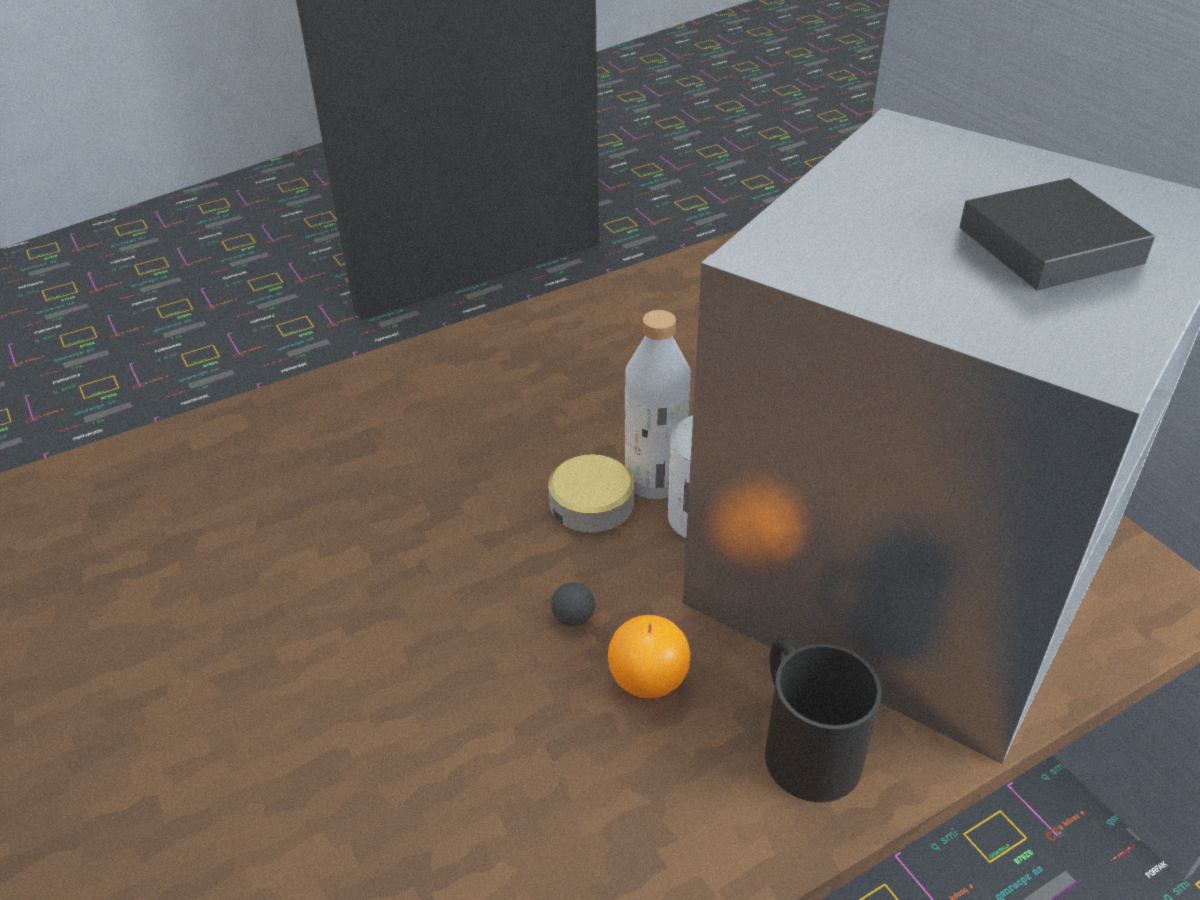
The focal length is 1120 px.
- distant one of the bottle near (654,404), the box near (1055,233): The bottle
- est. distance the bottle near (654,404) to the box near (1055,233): 15.8 inches
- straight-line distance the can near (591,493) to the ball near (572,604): 5.6 inches
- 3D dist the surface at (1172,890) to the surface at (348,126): 77.7 inches
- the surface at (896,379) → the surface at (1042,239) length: 5.7 inches
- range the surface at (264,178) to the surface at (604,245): 40.1 inches
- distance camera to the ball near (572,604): 39.0 inches
